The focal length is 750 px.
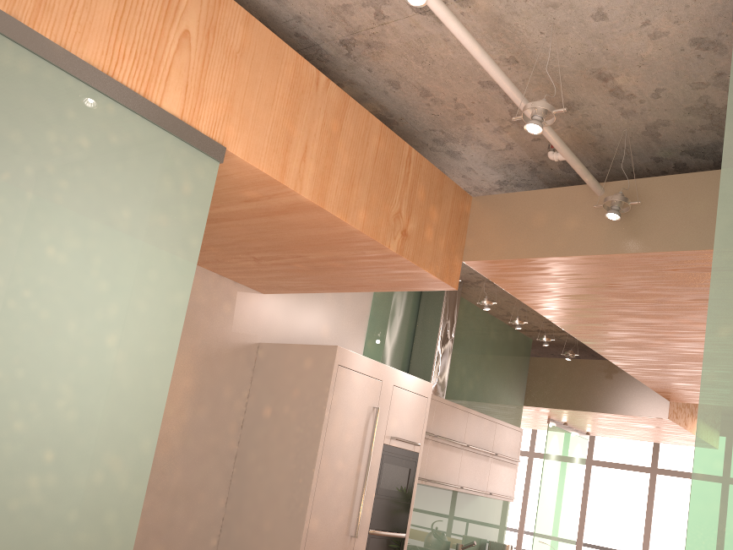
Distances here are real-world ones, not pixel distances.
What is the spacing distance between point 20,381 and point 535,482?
11.6 meters

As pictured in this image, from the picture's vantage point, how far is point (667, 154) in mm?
4024

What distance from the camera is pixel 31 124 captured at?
7.59ft

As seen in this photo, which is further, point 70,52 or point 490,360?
point 490,360

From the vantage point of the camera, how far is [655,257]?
377 cm

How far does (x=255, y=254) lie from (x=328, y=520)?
177 centimetres

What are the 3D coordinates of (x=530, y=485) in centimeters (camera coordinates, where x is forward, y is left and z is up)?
(1264, -282, -360)

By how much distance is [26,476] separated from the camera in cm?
223

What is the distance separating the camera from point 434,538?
6.92 metres

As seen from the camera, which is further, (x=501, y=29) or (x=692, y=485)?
(x=501, y=29)

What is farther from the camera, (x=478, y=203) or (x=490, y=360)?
(x=490, y=360)

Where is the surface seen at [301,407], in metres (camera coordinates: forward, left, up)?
(4.79, 0.42, -0.86)

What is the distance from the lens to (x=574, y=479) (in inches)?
381

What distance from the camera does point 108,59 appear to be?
2544 mm

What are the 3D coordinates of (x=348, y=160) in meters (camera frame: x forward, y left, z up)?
(3.55, 0.09, 0.53)

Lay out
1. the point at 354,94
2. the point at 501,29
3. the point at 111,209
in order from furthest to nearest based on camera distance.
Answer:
the point at 354,94 > the point at 501,29 > the point at 111,209

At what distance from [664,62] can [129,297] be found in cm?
240

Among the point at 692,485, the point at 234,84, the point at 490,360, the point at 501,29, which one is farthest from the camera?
the point at 490,360

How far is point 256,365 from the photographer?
516 cm

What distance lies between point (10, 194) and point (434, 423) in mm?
4588

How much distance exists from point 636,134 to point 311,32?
1.70 meters

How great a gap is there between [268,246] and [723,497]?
103 inches

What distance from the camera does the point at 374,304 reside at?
6.27 m
